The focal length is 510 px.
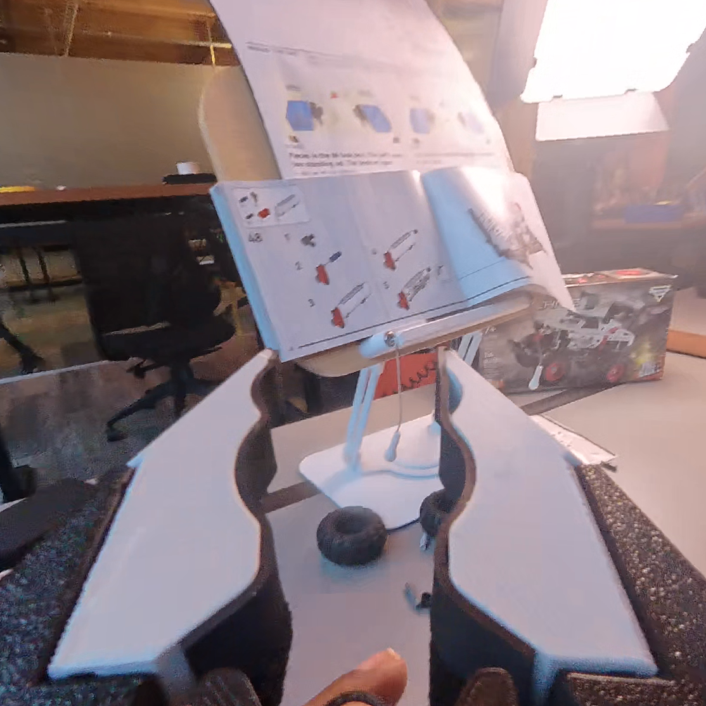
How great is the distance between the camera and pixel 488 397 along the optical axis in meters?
0.113

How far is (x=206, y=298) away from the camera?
246.6cm

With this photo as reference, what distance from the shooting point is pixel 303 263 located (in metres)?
0.380

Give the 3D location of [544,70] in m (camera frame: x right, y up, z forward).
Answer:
(0.262, 0.374, 0.732)

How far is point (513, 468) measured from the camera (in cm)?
9.0

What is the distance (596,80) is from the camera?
0.747 meters

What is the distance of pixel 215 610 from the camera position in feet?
0.213

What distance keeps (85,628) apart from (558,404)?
0.666 m

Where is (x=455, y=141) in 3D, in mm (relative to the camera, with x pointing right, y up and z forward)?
(101, 200, 518)

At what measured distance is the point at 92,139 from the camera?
3.510 m

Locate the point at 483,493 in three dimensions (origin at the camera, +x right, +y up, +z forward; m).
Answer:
(0.023, -0.025, 0.085)

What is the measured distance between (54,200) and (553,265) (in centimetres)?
142.5

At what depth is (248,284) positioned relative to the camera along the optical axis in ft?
1.178

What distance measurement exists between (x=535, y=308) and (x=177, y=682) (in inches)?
20.83

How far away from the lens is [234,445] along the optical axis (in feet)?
0.320
